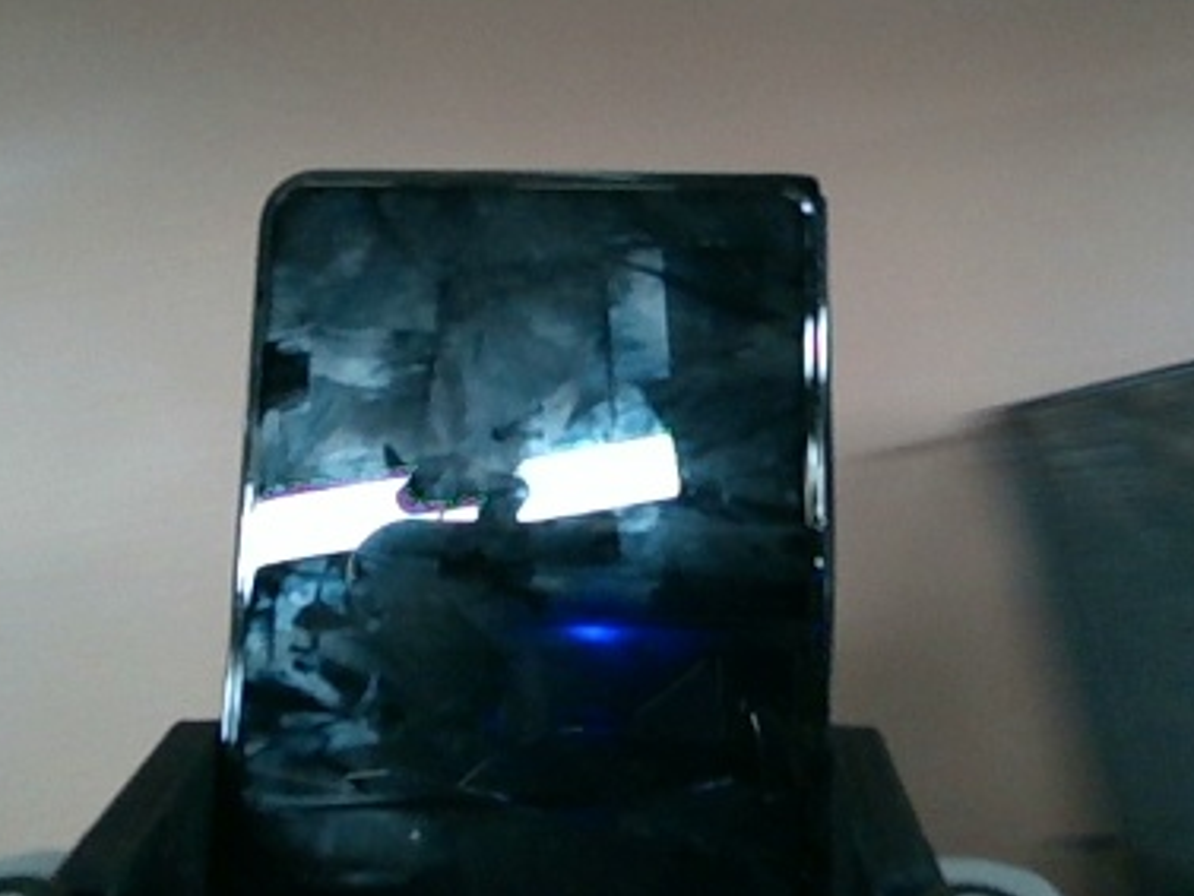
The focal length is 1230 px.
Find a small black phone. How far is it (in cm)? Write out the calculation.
Location: (520, 850)
Opposite edges: (235, 630), (828, 630)
Apparent size = 828 - 235 = 593 px
True size ~ 7.3 cm
Distance = focal length * true size / apparent size = 1230 * 7.3 / 593 = 15.1 cm
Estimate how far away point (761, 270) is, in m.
0.158
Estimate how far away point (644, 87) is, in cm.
41.4
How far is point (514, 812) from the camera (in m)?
0.147
